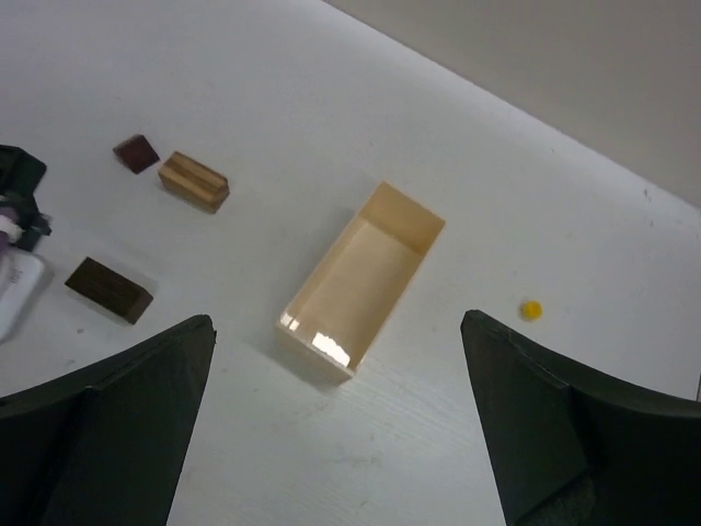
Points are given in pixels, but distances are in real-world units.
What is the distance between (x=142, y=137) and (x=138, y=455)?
40.7 cm

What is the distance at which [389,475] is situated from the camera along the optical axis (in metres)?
0.376

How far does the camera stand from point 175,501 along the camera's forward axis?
0.342 metres

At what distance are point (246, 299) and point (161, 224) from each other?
11.4 cm

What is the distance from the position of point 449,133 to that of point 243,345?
0.340 m

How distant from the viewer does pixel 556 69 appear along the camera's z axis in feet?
1.591

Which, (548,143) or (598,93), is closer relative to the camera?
(598,93)

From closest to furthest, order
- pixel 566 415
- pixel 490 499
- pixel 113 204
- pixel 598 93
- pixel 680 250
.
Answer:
pixel 566 415 < pixel 490 499 < pixel 113 204 < pixel 598 93 < pixel 680 250

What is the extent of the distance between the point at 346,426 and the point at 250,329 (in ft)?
0.406

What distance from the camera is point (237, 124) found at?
474mm

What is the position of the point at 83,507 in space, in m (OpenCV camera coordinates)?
(-0.049, 0.044, 0.078)

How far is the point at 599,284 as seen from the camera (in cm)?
48.1

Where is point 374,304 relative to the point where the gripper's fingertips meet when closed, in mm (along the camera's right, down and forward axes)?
(26, 18, 275)

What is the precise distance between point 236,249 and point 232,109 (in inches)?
6.66

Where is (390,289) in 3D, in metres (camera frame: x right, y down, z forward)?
(0.038, 0.023, 0.432)

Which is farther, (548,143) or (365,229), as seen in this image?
(548,143)

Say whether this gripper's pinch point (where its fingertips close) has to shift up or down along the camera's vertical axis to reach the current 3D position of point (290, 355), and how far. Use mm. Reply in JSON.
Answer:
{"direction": "down", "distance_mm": 63}

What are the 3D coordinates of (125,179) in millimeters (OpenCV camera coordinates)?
(-228, -87, 430)

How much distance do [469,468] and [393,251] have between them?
0.216 meters

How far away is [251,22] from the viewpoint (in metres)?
0.527

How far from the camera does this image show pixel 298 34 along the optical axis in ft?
1.748

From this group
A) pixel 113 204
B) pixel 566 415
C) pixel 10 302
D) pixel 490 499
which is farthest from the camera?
pixel 113 204

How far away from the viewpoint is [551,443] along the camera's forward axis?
84 mm

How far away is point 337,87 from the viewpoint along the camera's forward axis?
0.515m

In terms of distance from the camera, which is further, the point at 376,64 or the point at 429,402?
the point at 376,64

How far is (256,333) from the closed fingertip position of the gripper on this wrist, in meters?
0.267

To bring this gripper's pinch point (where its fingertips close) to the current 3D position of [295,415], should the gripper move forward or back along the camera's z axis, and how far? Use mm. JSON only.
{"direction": "forward", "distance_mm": 231}
